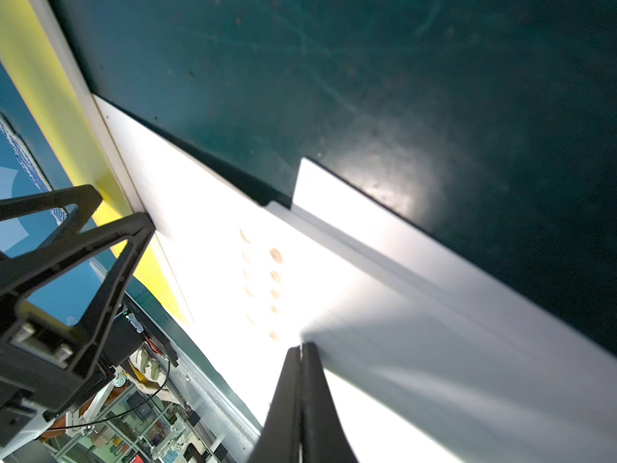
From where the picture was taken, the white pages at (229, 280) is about 11 cm away.
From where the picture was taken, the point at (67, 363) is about 11 cm away.
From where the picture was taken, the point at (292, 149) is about 6 cm away.
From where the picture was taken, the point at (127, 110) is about 10 cm away.
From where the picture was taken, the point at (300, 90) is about 5 cm away.
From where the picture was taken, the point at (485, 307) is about 5 cm away.
